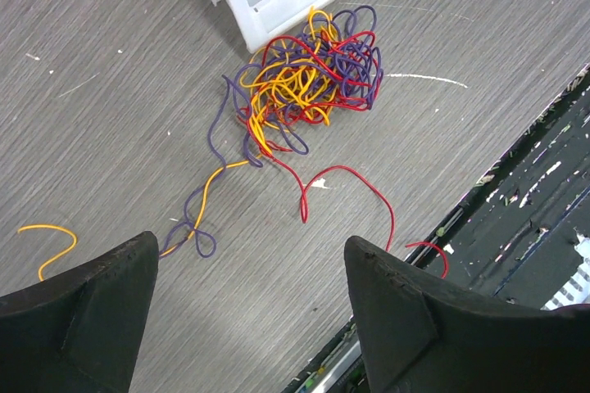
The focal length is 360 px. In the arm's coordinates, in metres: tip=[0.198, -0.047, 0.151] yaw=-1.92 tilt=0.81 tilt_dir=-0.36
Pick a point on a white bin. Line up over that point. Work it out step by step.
White bin: at (266, 16)
Where the gripper would land: (249, 210)
Offset right in the picture ≈ 0.011 m
Offset up in the picture ≈ 0.135 m
Picture right, in the arm's axes = (cos(yaw), sin(yaw)) = (cos(-1.92), sin(-1.92)) = (-0.342, -0.940)
Picture up, in the arm's axes = (-sin(yaw), cos(yaw)) = (0.940, -0.342)
Move = offset right × picture right + offset up × picture up = 0.011 × (-0.342, -0.940) + 0.135 × (0.940, -0.342) = (0.123, -0.057) m
Target = tip + move = (0.198, -0.047) + (0.123, -0.057) = (0.321, -0.104) m
Distance to move = √(0.123² + (-0.057)²) = 0.136 m
Lined up already (within 0.02 m)? 0.136 ≥ 0.02, so no
